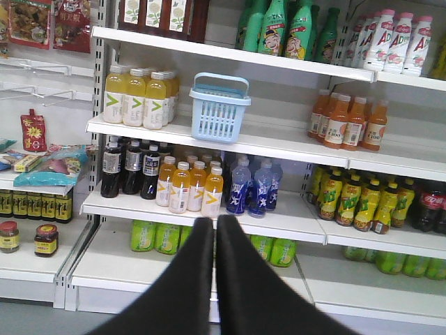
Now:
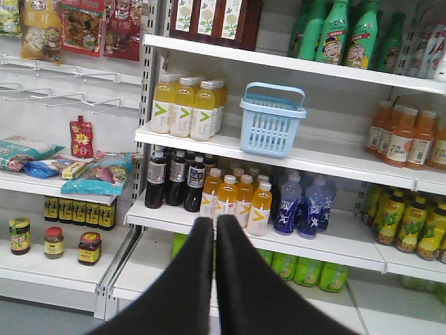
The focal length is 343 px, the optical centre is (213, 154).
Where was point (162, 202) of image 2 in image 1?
[119, 191]
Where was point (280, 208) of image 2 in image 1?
[231, 191]
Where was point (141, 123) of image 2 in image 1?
[94, 115]
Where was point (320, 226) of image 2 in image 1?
[269, 206]
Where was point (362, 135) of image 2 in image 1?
[304, 121]
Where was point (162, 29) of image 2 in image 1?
[113, 21]
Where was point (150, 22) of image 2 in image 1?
[101, 15]
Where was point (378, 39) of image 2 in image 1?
[316, 32]
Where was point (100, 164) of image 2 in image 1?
[53, 156]
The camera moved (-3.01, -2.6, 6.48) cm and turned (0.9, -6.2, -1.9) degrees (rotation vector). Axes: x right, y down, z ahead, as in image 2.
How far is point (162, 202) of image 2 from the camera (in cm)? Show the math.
Same point in image 1: (119, 191)
Lens distortion: small
Corrected for the turn = (119, 191) rotated by (-0.9, 6.2, 1.9) degrees = (157, 193)
Disparity in y = 193 - 202 = -9 px, too small to triangulate
Depth by eye ~ 109.7 cm
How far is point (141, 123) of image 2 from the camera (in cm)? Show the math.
Same point in image 1: (94, 115)
Lens distortion: small
Corrected for the turn = (94, 115) rotated by (-0.9, 6.2, 1.9) degrees = (136, 118)
Disparity in x = 136 - 141 = -5 px, too small to triangulate
Depth by eye ~ 120.1 cm
